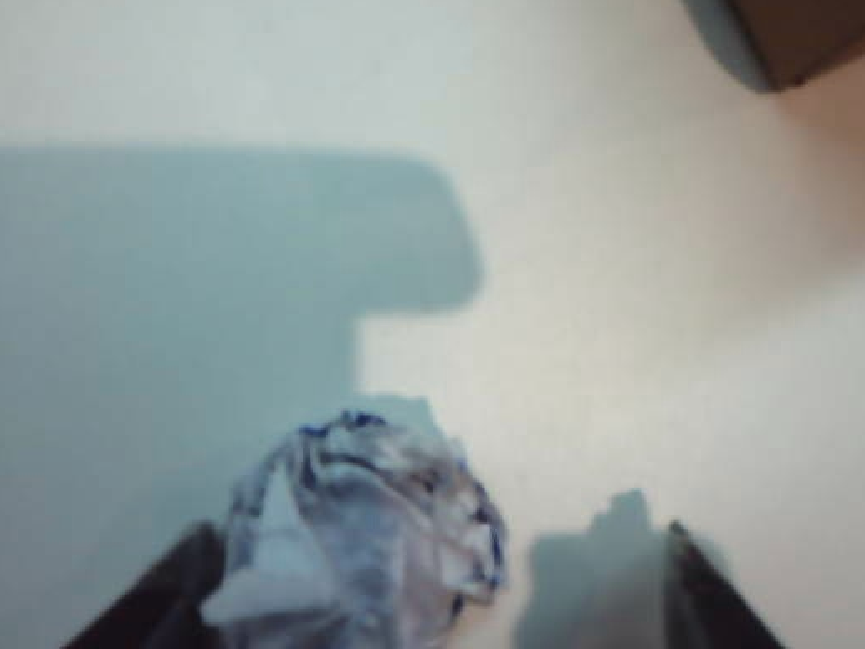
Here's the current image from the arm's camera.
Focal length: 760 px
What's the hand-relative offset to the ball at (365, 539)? left: 0.8 cm, then up: 0.7 cm, then back: 0.4 cm
